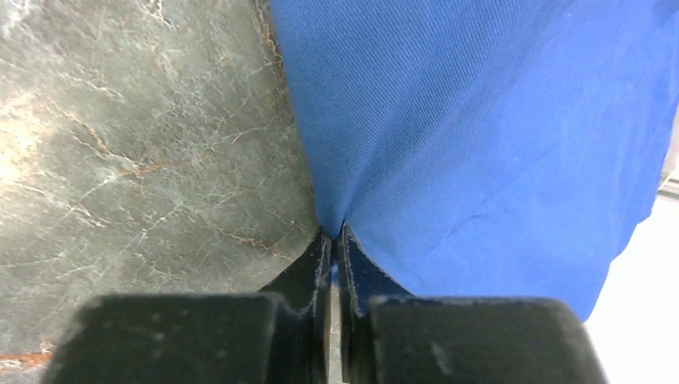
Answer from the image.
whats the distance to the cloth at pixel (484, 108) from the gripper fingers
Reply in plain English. Distance from the claw tips to the cloth at pixel (484, 108) is estimated at 9.6 cm.
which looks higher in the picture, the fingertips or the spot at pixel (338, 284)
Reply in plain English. The fingertips are higher in the picture.
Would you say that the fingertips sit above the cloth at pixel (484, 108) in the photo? No.
